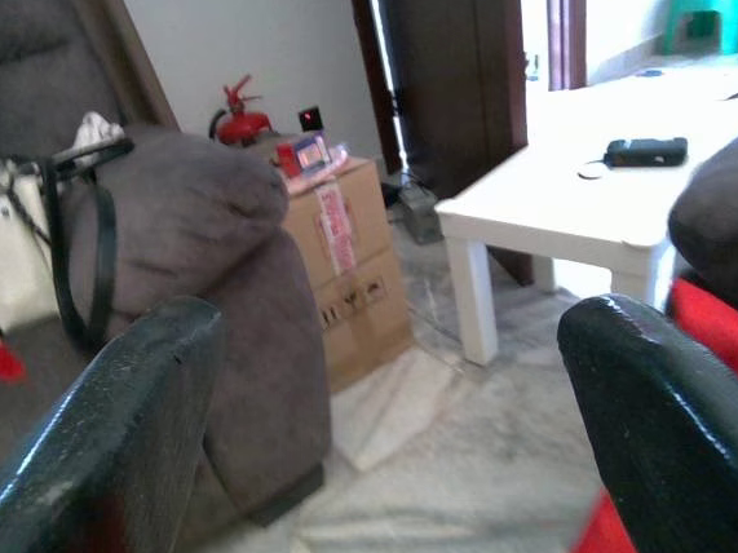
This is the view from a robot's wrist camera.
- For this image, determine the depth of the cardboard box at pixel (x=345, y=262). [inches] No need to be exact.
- Its depth is about 39 inches.
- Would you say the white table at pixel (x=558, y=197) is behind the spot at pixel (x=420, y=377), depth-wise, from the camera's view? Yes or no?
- No.
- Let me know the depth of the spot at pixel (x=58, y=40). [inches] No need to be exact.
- Its depth is about 37 inches.
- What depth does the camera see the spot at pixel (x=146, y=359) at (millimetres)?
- Looks like 71 millimetres.
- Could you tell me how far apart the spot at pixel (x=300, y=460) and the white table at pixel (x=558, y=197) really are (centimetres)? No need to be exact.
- The distance is about 58 centimetres.
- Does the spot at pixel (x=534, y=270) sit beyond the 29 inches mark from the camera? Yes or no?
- Yes.
